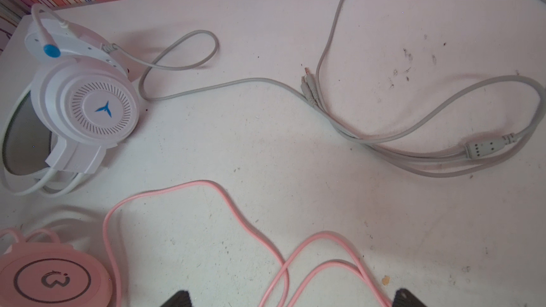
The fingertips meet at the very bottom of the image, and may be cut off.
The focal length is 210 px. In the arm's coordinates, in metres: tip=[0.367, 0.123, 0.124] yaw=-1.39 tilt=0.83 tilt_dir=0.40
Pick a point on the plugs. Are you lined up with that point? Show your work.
Plugs: at (309, 86)
Spot straight below the gripper: (318, 279)
Gap right in the image ≈ 0.001 m
Gap up in the image ≈ 0.198 m
Image right, in the arm's axes = (cos(yaw), sin(yaw)) = (cos(-1.39), sin(-1.39)) = (0.180, -0.984)
Image up, in the arm's axes = (-sin(yaw), cos(yaw)) = (0.984, 0.180)
Move = gap right × image right + gap up × image up = 0.001 × (0.180, -0.984) + 0.198 × (0.984, 0.180) = (0.195, 0.035) m
Goal = tip + move = (0.367, 0.123) + (0.195, 0.035) = (0.562, 0.158) m
Distance to move = √(0.195² + 0.035²) = 0.198 m
Lined up (within 0.02 m)? 0.198 ≥ 0.02, so no
